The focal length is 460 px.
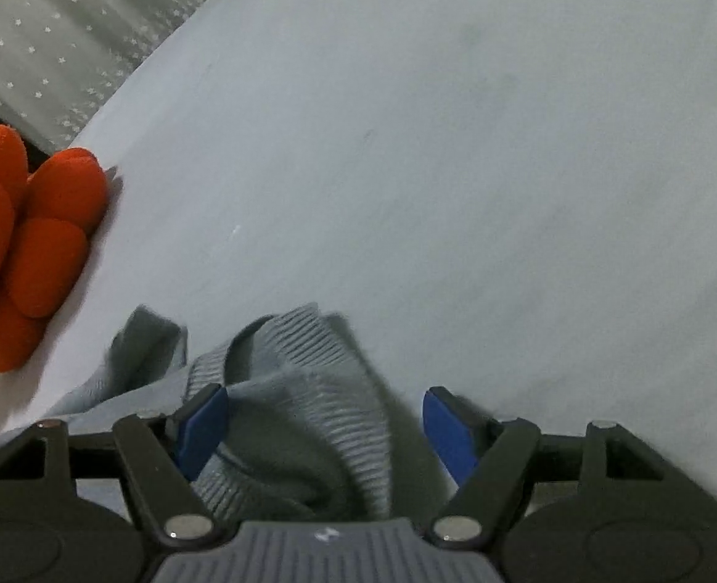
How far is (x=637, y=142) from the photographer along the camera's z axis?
147 millimetres

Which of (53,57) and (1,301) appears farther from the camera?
(53,57)

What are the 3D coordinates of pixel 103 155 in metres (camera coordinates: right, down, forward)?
(-0.441, -0.238, 0.684)

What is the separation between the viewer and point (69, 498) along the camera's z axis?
5.5 cm

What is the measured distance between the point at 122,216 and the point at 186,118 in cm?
13.6

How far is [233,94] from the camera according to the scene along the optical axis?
1.373 ft

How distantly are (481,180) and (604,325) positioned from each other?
0.083 m

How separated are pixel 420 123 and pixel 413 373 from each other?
131 mm

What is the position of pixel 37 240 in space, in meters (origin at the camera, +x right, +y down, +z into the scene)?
(-0.335, -0.052, 0.393)

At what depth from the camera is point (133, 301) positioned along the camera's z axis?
0.323m

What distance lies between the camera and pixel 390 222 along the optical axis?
0.666ft

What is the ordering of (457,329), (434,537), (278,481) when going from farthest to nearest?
(457,329) → (278,481) → (434,537)

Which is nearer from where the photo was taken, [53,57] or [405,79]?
[405,79]

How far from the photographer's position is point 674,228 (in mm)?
126

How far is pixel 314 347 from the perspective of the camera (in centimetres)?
17.0

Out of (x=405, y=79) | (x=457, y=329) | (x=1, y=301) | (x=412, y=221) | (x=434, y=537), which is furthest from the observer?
(x=1, y=301)

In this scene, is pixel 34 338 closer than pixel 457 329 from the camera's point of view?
No

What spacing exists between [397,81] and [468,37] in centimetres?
5.1

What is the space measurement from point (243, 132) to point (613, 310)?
309 mm

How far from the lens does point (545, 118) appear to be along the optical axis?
17.8cm

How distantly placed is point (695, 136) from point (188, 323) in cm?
27.5

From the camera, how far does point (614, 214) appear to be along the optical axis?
143mm

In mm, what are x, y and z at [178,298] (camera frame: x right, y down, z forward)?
(-116, 5, 281)
